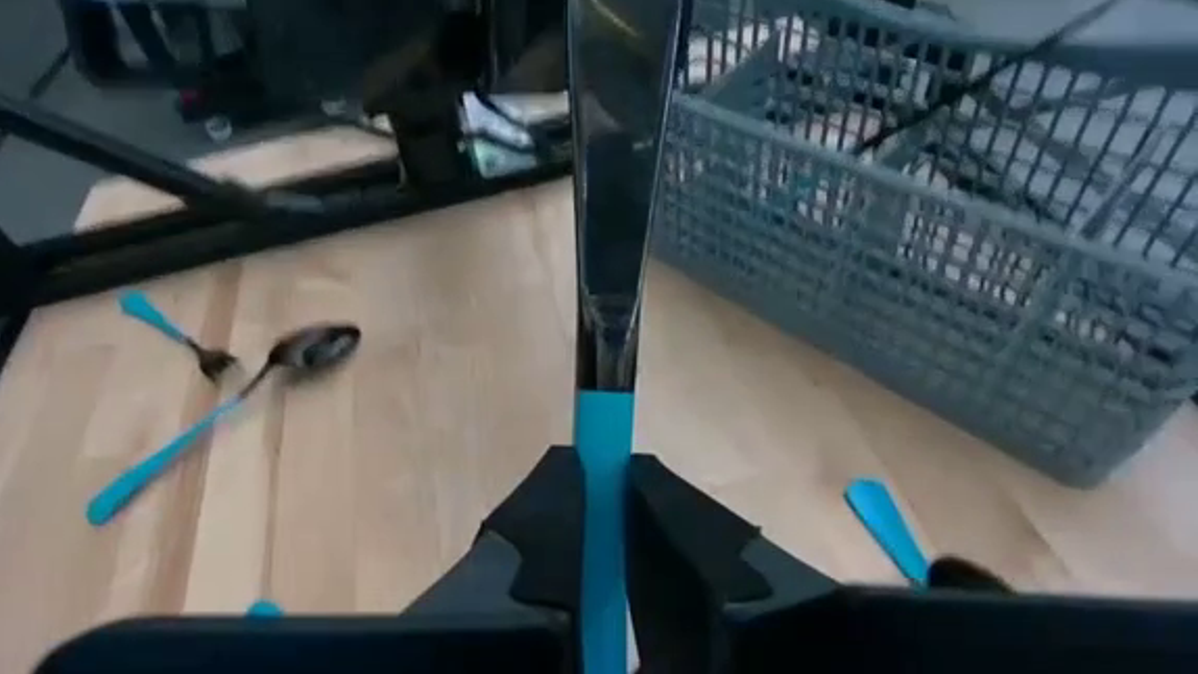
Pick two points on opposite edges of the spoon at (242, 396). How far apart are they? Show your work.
Real size ≈ 19.2 cm
Opposite edges: (90, 501), (348, 324)
Apparent size = √((348 − 90)² + (501 − 324)²) = 313 px
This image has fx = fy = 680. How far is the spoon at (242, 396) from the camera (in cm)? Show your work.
Depth = focal length × real size ÷ apparent size = 680 × 19.2 ÷ 313 = 41.7 cm
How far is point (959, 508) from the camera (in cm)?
32.6
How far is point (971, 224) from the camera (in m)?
0.28
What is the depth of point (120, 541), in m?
0.39
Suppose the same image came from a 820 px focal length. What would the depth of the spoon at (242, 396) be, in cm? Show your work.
Depth = focal length × real size ÷ apparent size = 820 × 19.2 ÷ 313 = 50.3 cm
